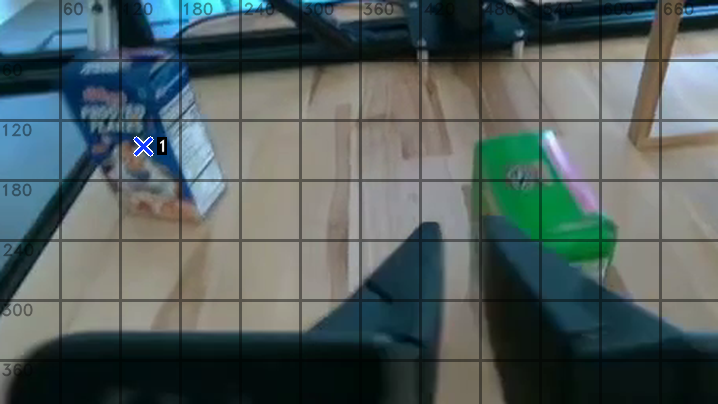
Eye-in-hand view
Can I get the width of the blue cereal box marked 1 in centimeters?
Best guess: 8.4 centimeters.

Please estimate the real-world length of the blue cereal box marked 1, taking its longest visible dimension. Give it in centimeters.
12.9 centimeters, roughly.

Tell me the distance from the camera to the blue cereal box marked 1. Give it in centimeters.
Approximately 35.4 centimeters.

